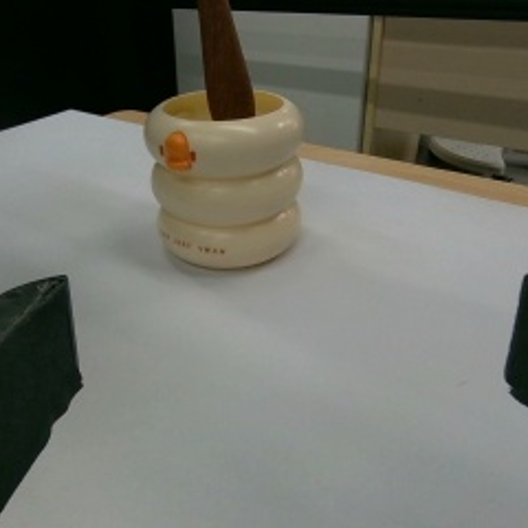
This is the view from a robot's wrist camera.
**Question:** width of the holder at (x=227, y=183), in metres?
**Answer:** Approximately 0.095 m.

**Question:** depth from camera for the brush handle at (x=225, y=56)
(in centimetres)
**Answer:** Maybe 29.1 cm.

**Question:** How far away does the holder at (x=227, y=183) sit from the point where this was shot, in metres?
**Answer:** Roughly 0.288 m from the viewpoint.

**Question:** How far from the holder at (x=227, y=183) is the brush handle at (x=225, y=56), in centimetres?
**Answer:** Best guess: 7.9 cm.

